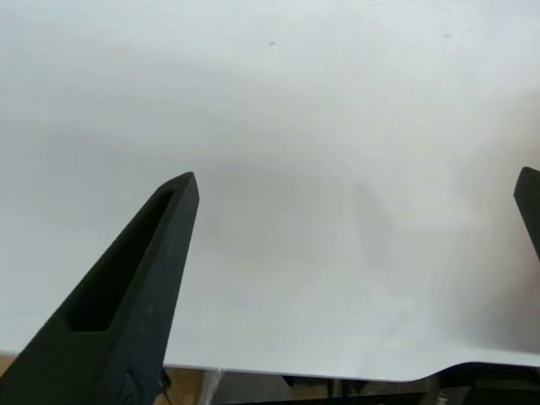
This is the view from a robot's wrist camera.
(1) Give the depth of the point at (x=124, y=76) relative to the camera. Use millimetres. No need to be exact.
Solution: The depth is 261 mm.
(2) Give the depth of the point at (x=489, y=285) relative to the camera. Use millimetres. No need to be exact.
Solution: The depth is 336 mm.
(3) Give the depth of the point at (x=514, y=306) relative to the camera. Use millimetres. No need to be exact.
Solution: The depth is 346 mm.
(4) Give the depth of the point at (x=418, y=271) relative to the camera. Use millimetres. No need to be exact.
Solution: The depth is 324 mm.
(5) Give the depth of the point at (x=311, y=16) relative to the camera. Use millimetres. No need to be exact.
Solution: The depth is 260 mm.
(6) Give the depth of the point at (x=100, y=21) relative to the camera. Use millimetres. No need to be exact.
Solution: The depth is 251 mm.
